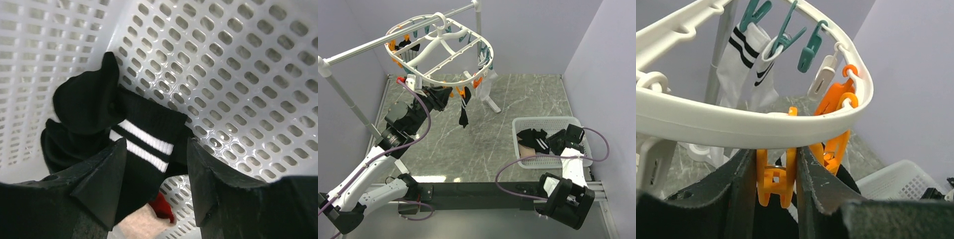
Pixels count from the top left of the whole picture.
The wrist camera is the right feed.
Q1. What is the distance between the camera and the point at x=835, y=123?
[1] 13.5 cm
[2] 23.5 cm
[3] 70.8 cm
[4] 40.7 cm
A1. [1]

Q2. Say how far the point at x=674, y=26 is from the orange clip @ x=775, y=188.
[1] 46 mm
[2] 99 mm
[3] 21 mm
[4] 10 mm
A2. [2]

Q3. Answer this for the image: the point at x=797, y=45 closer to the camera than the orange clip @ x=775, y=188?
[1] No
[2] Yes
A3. [1]

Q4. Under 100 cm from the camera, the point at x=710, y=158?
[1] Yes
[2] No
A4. [1]

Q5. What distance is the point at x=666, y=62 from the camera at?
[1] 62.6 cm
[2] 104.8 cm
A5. [1]

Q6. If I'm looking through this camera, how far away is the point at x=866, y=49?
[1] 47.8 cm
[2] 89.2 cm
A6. [2]

